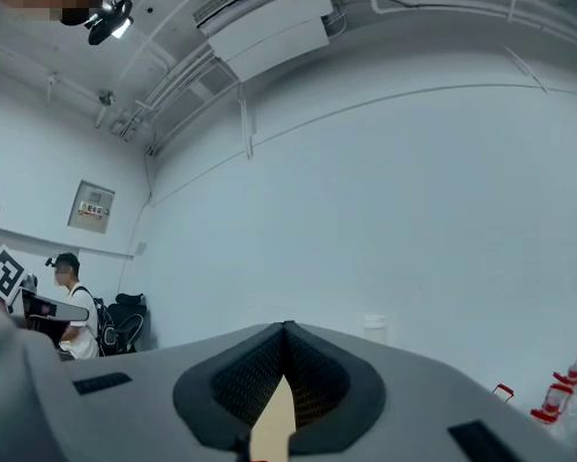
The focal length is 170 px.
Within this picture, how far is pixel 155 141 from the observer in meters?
1.939

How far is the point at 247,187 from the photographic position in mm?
1201

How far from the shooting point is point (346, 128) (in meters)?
0.977

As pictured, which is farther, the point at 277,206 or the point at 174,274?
the point at 174,274

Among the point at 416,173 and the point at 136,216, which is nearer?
the point at 416,173

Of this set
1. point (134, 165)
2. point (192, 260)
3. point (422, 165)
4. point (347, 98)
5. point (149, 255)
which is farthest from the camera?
point (134, 165)

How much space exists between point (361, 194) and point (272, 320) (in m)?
0.818

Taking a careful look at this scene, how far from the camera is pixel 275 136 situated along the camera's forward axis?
1.214 m

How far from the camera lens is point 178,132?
1907mm

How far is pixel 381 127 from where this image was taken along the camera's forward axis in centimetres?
88.3

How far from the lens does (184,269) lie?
1.309 m

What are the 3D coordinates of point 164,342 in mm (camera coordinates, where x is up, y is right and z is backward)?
(-1039, -1160, -1250)

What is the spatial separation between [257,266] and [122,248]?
1.861m

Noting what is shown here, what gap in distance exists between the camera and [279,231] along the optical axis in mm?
1003

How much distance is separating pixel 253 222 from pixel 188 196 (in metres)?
0.883

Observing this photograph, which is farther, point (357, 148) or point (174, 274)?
point (174, 274)

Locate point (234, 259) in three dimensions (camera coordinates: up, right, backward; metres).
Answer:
(-0.183, -0.348, -1.097)

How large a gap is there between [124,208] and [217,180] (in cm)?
146.2

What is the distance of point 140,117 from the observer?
1.535m

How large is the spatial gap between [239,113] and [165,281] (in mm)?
1756

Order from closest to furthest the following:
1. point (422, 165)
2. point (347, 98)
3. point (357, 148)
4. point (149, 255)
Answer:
point (422, 165)
point (357, 148)
point (347, 98)
point (149, 255)

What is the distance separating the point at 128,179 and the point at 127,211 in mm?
445

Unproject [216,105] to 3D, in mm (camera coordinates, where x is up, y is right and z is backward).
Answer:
(1449, -819, -1688)
